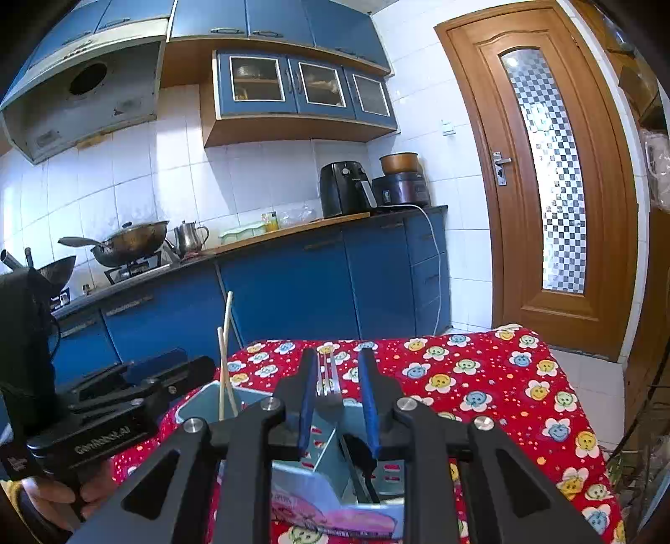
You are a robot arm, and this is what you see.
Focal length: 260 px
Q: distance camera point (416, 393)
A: 11.6 in.
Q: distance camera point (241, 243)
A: 27.2 in.
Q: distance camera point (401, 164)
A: 49.7 in.
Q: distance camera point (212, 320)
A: 27.0 in.
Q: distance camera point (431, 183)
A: 53.6 in.
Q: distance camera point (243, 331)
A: 29.5 in.
